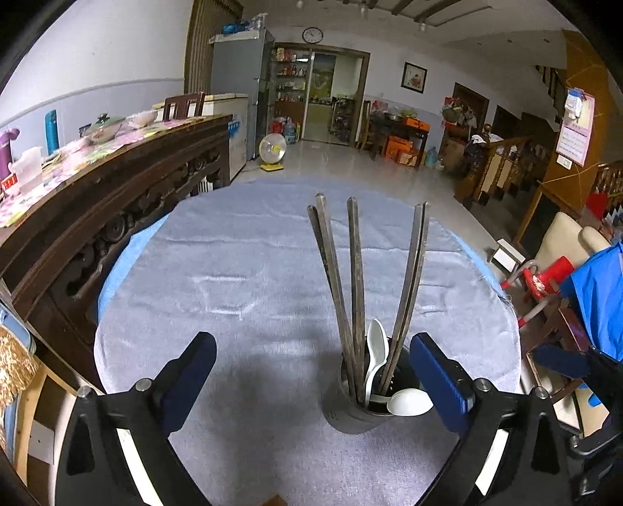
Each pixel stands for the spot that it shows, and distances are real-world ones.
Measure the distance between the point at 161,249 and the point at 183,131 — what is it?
0.357 m

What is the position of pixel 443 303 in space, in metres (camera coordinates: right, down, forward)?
(0.249, 0.069, 0.397)

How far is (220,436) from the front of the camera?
200 millimetres

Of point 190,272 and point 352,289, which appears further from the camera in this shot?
point 190,272

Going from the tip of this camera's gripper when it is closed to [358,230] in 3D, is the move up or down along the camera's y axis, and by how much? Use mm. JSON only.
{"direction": "up", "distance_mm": 64}

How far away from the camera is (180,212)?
0.526 meters

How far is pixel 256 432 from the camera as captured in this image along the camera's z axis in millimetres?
212

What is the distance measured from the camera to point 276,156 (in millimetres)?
2485

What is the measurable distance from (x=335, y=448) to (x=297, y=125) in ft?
15.328

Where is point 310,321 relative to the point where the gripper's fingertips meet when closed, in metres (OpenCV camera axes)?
(-0.001, 0.044, 0.212)

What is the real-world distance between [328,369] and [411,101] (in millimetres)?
4921

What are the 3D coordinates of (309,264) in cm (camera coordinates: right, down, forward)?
(-0.2, -0.6, 43.9)

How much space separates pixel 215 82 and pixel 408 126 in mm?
3007

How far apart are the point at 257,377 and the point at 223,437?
0.088m

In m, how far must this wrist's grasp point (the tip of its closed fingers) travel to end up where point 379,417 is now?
0.103

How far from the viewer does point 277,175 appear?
2.477 metres

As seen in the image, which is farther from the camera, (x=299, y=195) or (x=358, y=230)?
(x=299, y=195)

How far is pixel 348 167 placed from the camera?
303.4 centimetres

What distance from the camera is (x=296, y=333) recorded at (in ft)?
1.056

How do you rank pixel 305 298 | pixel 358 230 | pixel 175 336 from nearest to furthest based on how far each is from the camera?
pixel 358 230, pixel 175 336, pixel 305 298

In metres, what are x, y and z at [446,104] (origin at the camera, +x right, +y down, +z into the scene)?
(2.675, -3.200, 3.314)

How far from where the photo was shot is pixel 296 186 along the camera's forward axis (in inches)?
28.05

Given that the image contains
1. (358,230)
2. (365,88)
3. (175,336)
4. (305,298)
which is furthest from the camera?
(365,88)

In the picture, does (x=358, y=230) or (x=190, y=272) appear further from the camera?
(x=190, y=272)

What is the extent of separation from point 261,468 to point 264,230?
1.431 feet

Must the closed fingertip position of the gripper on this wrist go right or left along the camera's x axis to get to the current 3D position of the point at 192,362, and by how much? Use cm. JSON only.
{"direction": "left", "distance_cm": 4.6}

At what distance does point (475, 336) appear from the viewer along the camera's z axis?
1.125 ft
